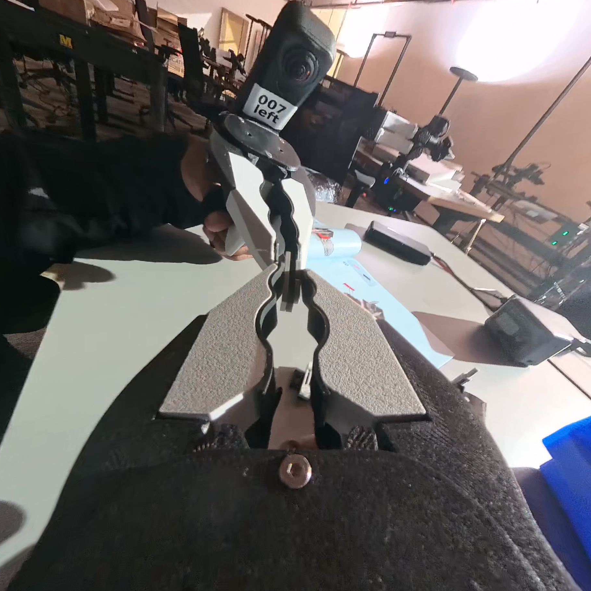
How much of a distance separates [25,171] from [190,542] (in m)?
0.280

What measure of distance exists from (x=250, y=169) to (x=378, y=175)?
130.5cm

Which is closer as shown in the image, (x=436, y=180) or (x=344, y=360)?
(x=344, y=360)

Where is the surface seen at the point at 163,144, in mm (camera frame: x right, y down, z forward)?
(-120, -138, 234)

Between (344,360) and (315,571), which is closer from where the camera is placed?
(315,571)

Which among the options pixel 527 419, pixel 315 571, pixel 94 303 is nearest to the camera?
pixel 315 571

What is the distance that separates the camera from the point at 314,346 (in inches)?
9.72

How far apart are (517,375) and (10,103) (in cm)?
247.7

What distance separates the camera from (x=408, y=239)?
0.515 meters

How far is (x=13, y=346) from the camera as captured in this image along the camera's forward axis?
213mm

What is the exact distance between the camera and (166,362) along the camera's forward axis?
0.078m

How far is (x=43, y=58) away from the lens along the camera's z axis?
1.880 meters

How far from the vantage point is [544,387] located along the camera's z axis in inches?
13.16

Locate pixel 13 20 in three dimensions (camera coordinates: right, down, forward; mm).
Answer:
(-1148, -1123, 1046)

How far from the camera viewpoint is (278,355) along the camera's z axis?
224mm

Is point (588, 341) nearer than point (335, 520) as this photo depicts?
No

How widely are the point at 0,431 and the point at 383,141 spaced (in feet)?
4.548

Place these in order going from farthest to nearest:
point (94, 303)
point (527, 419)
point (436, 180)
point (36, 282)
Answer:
point (436, 180)
point (527, 419)
point (36, 282)
point (94, 303)

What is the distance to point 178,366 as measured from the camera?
0.076 metres

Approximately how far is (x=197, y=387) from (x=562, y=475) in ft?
0.942

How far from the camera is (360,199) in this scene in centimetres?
411.4

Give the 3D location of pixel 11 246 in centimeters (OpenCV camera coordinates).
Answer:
(-21.4, -3.8, 19.7)

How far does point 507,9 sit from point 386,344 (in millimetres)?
5520
